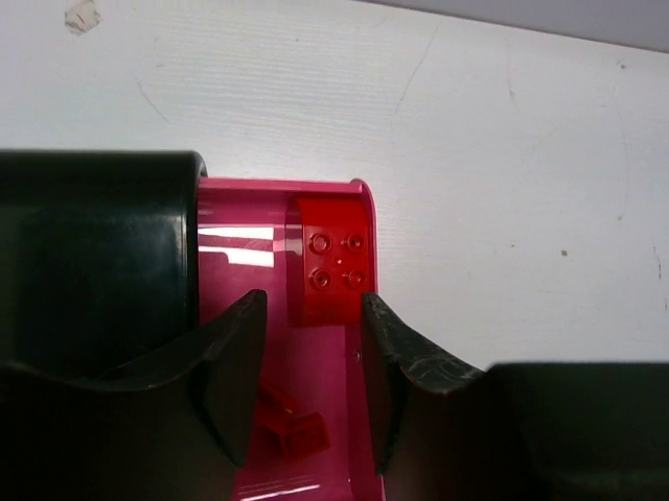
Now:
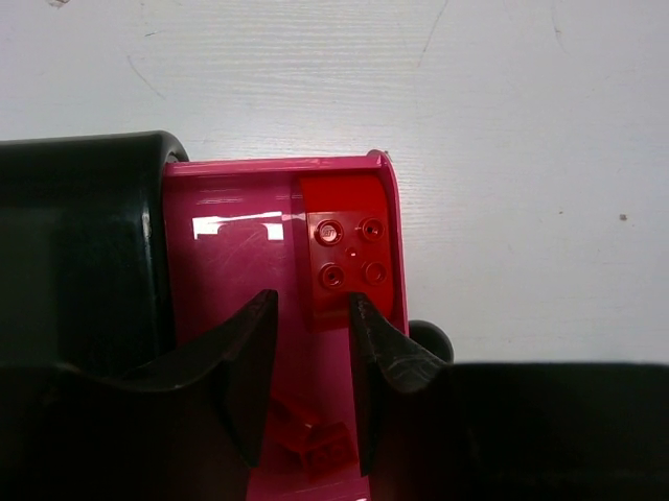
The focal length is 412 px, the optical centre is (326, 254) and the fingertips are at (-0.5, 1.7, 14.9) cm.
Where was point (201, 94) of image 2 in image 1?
[203, 121]
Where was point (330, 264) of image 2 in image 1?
[320, 269]
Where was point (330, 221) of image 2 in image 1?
[322, 234]
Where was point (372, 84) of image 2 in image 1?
[355, 124]
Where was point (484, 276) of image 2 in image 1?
[446, 297]
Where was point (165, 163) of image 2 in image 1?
[198, 176]
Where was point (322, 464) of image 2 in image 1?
[299, 448]
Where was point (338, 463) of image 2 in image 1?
[312, 447]
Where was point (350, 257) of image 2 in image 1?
[337, 264]
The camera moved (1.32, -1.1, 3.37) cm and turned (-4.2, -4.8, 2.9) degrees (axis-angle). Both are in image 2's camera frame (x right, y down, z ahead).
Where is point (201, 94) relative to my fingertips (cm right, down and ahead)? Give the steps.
Same point in image 1: (203, 121)
Lens distortion: small
With the camera's turn undone = (203, 121) rotated by (4.2, 4.8, -2.9) degrees = (230, 96)
Shift in x = 230 - 201 = 29 px
Pixels from centre = 230 - 326 = -96 px
Depth = (focal length × move right - pixels from centre × move ahead) / shift = (412 × 1.32 - (-96) × 3.37) / 29 = (543.84 - (-323.52)) / 29 = 867.36 / 29 = 29.9 cm
Right of the camera ≈ -9.2 cm
Down from the camera ≈ -11.7 cm
From the fingertips = (right, down, depth) - fingertips = (-9.2, -11.7, 29.9) - (-0.5, 1.7, 14.9) = (-8.7, -13.4, 15.0) cm
Between the fingers? no
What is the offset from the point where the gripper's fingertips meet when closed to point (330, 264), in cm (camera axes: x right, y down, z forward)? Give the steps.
Same point in image 1: (320, 269)
Lens distortion: small
With the camera's turn undone = (320, 269) rotated by (4.2, 4.8, -2.9) degrees = (355, 238)
Shift in y = 238 - 264 = -26 px
Pixels from centre = 238 - 254 = -16 px
Depth = (focal length × move down - pixels from centre × move ahead) / shift = (412 × (-1.1) - (-16) × 3.37) / (-26) = (-453.2 - (-53.92)) / (-26) = -399.28 / (-26) = 15.4 cm
Right of the camera = (x - centre x) × depth / focal length = (330 - 326) × 15.4 / 412 = 0.1 cm
Down from the camera = (y - centre y) × depth / focal length = (264 - 254) × 15.4 / 412 = 0.4 cm
From the fingertips = (right, down, depth) - fingertips = (0.1, 0.4, 15.4) - (-0.5, 1.7, 14.9) = (0.6, -1.3, 0.5) cm
Between the fingers? maybe
